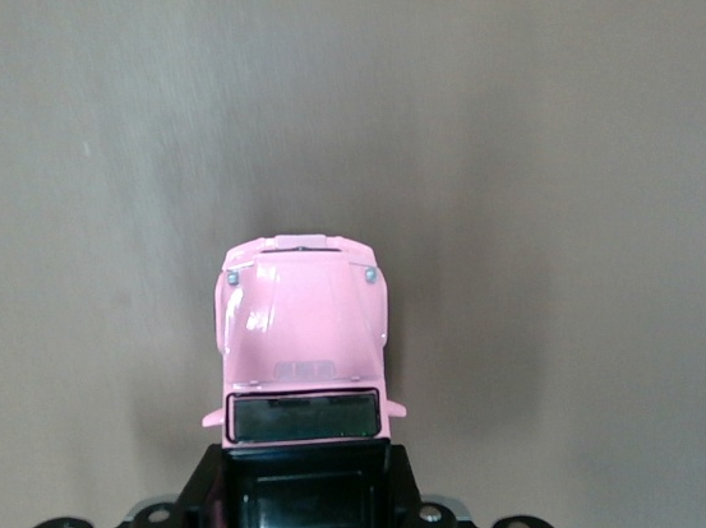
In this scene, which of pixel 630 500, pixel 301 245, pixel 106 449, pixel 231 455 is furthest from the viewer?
pixel 630 500

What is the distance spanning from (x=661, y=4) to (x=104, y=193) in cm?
19.7

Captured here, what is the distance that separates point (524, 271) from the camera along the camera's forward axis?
0.578 ft

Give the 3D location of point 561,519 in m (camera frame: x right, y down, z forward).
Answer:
(0.079, 0.098, 0.187)

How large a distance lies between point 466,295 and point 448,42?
8.5 centimetres

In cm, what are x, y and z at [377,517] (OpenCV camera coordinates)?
(0.6, 6.5, 12.4)

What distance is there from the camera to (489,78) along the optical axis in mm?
169

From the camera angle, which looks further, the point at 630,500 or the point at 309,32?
the point at 630,500

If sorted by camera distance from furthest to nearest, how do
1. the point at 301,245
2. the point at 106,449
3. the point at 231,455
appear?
the point at 106,449, the point at 301,245, the point at 231,455

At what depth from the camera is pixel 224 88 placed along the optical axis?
15.8 cm

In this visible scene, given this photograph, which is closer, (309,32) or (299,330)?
(299,330)

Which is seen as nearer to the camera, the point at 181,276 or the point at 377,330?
the point at 377,330

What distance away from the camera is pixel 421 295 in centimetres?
17.2

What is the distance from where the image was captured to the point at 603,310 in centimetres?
18.1

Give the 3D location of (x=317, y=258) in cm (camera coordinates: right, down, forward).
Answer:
(-1.0, -0.1, 13.7)

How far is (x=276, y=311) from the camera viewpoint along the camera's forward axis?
0.13 m

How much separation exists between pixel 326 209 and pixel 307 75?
0.04 m

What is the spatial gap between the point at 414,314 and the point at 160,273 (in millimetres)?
86

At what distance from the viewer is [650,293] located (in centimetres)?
18.3

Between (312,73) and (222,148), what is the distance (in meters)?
0.04

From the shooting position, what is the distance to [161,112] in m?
0.16

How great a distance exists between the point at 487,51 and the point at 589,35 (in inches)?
1.43

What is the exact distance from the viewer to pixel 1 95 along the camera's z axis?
149 millimetres
